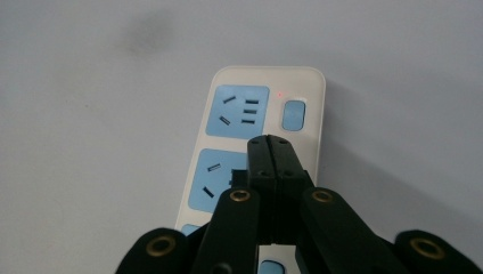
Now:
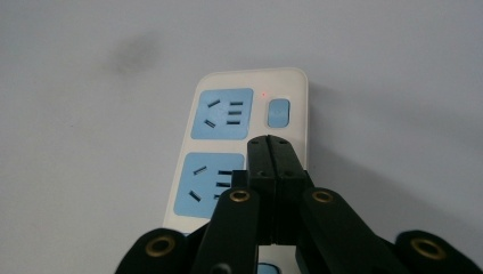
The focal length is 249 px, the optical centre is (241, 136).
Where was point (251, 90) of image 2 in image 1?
[267, 89]
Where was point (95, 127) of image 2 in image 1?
[109, 109]
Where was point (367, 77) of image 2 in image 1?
[386, 78]
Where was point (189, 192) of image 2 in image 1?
[203, 188]
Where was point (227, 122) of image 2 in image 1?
[242, 120]
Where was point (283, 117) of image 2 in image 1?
[298, 119]
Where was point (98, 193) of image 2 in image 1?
[114, 175]
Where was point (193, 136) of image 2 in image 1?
[207, 132]
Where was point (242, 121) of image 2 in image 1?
[256, 121]
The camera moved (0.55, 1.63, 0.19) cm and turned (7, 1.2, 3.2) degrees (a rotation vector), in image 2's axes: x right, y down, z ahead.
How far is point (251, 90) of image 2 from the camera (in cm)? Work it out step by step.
In image 1: (267, 89)
Lens distortion: small
Corrected for the turn = (267, 89) rotated by (-7, -1.2, -3.2) degrees = (260, 119)
Disparity in y = 119 - 90 = 29 px
Pixels from centre = 119 - 136 = -17 px
Depth = (focal length · move down - pixels from centre · move ahead) / disparity = (249 · 1.63 - (-17) · 0.19) / 29 = (405.87 - (-3.23)) / 29 = 409.1 / 29 = 14.1 cm
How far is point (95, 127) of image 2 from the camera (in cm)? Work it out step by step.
In image 1: (109, 109)
Lens distortion: small
Corrected for the turn = (109, 109) rotated by (-7, -1.2, -3.2) degrees = (102, 147)
Disparity in y = 147 - 127 = 20 px
Pixels from centre = 147 - 136 = 11 px
Depth = (focal length · move down - pixels from centre · move ahead) / disparity = (249 · 1.63 - 11 · 0.19) / 20 = (405.87 - 2.09) / 20 = 403.78 / 20 = 20.2 cm
